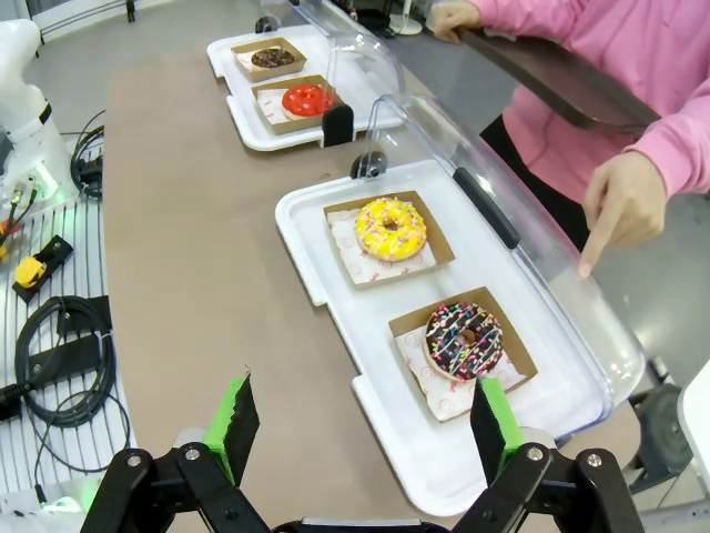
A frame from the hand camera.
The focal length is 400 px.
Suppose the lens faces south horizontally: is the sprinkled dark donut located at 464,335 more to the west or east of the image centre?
West
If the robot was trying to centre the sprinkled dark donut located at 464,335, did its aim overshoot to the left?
Yes
